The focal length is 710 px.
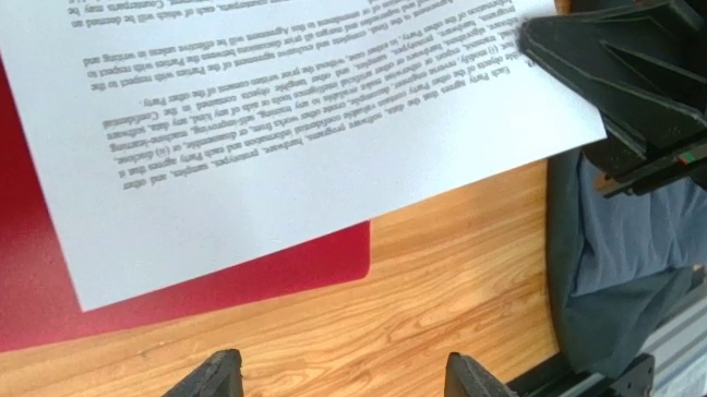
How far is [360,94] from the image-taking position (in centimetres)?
27.4

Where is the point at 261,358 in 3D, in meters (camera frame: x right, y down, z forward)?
(-0.045, 0.078, 0.339)

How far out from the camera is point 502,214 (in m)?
0.47

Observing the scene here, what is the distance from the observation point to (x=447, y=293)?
0.43 metres

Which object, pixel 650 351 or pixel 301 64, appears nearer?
pixel 301 64

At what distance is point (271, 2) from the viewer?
0.28 metres

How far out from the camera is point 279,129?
0.875 feet

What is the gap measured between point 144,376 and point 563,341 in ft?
1.12

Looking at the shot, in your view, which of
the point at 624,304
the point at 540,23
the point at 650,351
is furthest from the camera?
the point at 650,351

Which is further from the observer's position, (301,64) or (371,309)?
(371,309)

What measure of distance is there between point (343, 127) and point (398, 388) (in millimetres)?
202

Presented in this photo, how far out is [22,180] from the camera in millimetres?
252

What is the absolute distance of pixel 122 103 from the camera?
0.26 meters

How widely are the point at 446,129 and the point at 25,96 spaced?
5.92 inches

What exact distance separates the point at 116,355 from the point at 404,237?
0.18m

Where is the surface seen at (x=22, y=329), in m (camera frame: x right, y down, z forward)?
(-0.123, 0.049, 0.257)

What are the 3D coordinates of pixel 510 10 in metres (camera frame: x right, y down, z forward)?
(0.061, -0.073, 0.289)

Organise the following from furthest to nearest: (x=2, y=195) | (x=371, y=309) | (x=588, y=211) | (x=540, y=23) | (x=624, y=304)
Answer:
1. (x=624, y=304)
2. (x=588, y=211)
3. (x=371, y=309)
4. (x=540, y=23)
5. (x=2, y=195)

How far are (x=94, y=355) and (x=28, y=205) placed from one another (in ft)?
0.22

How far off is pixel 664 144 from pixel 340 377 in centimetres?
19.9

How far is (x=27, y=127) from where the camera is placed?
0.24 m

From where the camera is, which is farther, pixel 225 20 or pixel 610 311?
pixel 610 311

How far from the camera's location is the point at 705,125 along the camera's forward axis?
11.14 inches
